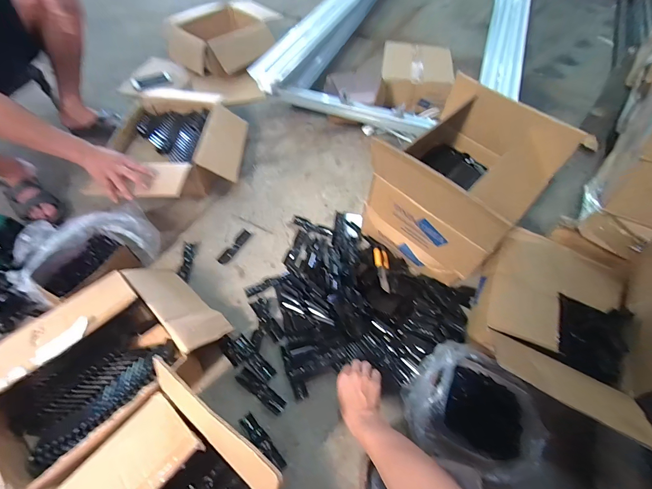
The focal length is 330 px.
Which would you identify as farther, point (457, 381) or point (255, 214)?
point (255, 214)

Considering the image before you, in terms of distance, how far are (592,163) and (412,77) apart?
2.274 ft

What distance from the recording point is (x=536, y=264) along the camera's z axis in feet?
2.580

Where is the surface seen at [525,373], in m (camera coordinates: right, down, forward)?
(0.342, 0.223, 0.563)

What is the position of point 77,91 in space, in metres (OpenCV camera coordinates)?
(-0.831, -0.512, 1.095)

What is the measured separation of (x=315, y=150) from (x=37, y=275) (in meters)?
0.882

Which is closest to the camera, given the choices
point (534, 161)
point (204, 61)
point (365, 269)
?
point (534, 161)

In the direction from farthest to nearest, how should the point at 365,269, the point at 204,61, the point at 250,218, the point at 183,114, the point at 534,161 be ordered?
the point at 204,61 → the point at 183,114 → the point at 250,218 → the point at 365,269 → the point at 534,161

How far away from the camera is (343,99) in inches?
44.09

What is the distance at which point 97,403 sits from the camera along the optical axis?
2.122ft

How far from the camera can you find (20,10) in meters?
0.887

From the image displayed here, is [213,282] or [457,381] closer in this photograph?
[457,381]

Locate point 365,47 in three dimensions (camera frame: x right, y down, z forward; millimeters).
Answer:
(192, -963, 1599)

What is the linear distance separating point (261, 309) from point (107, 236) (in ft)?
1.522

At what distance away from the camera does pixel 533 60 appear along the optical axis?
1707 millimetres

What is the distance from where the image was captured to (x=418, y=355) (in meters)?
0.731

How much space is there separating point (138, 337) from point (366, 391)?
52.0cm

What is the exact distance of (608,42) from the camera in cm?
153.0

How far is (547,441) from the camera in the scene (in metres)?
0.633

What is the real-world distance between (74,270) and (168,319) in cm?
38.9

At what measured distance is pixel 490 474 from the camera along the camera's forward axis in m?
0.596

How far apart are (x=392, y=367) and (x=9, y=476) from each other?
69.5 cm
